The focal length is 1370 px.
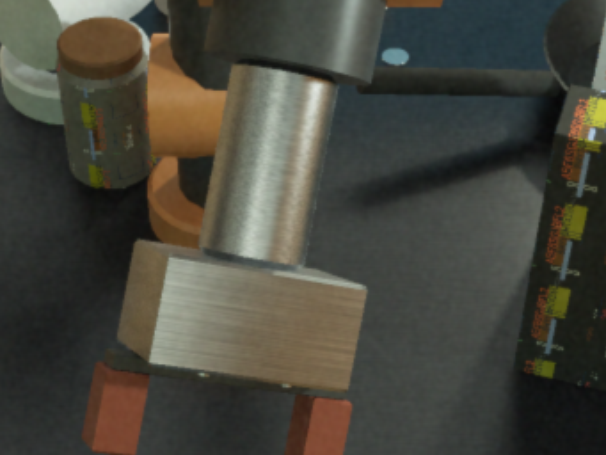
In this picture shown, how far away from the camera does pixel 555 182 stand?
833 mm

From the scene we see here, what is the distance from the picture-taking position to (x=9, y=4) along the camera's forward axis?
1.090m

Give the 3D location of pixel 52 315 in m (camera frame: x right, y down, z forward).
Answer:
(-0.180, 0.063, 0.986)

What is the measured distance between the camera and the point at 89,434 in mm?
525

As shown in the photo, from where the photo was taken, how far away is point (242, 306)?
516mm

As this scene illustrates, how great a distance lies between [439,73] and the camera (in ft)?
3.599

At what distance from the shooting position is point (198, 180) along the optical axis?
100.3 centimetres

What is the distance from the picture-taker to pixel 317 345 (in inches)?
20.78

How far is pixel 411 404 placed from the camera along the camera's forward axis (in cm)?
93.0

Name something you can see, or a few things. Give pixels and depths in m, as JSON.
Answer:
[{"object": "jar", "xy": [105, 102], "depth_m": 1.019}]
